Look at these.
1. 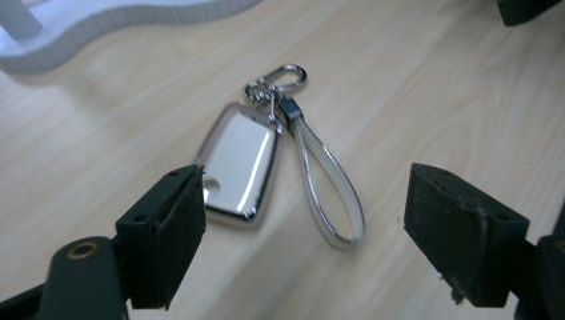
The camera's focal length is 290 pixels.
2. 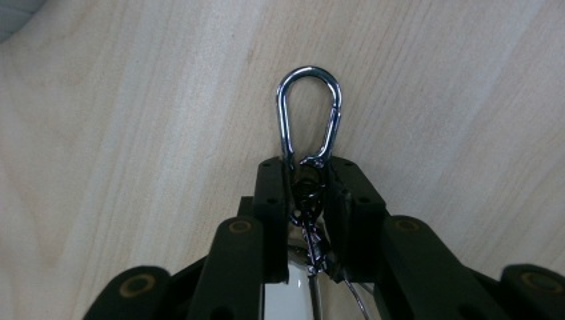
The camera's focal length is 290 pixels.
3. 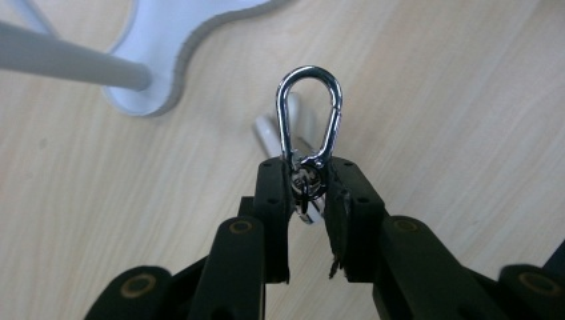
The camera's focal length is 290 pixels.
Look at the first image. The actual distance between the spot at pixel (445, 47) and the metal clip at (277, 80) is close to 13.3 centimetres.
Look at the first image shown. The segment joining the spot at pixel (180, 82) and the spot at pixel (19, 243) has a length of 12.3 centimetres.
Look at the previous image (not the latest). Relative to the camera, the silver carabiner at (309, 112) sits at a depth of 10.2 centimetres.
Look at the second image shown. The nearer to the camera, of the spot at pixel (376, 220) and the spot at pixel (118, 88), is the spot at pixel (376, 220).
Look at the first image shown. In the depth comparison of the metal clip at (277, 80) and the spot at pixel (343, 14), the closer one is the metal clip at (277, 80).
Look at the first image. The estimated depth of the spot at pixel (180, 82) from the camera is 19.4 centimetres.
